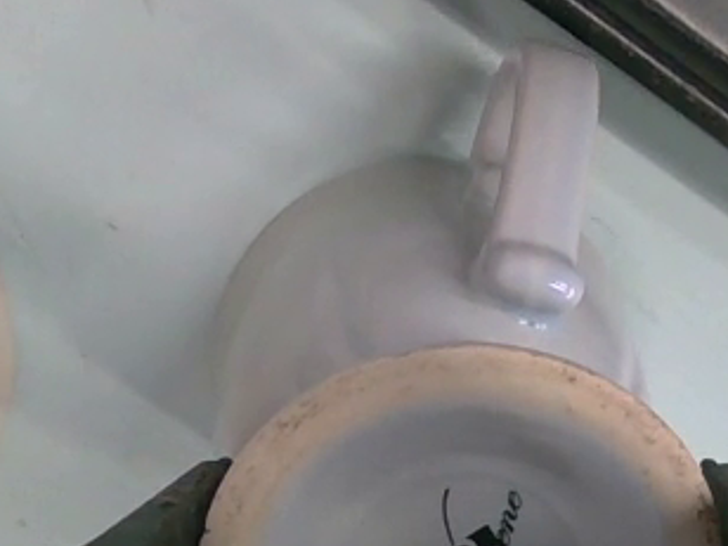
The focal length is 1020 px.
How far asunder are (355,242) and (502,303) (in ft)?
0.101

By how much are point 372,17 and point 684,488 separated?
0.384ft

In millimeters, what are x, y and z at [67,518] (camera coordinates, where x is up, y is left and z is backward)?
(-53, 63, -224)

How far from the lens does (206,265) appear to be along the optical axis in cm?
21.2

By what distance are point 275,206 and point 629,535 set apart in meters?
0.110

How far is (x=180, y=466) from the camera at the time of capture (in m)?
0.221

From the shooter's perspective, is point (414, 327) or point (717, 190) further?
point (717, 190)

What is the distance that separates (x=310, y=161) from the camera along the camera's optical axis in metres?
0.207

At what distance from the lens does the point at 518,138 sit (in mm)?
150

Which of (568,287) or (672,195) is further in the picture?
(672,195)

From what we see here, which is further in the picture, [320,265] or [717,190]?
[717,190]

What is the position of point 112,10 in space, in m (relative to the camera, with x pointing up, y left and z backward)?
(0.048, 0.046, -0.201)

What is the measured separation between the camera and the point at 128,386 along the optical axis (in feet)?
0.713

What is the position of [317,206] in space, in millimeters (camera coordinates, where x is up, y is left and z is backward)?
(12, 8, -197)

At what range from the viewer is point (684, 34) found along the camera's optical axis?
19.8cm

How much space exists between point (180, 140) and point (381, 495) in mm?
104

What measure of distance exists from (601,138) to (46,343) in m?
0.121

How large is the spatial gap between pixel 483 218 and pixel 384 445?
1.70 inches

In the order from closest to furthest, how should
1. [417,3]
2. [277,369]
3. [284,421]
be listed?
1. [284,421]
2. [277,369]
3. [417,3]

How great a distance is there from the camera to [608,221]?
210 mm

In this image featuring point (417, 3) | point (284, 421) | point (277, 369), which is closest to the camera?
point (284, 421)

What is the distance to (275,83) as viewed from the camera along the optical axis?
0.204 m

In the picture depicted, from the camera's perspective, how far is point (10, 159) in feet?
0.679
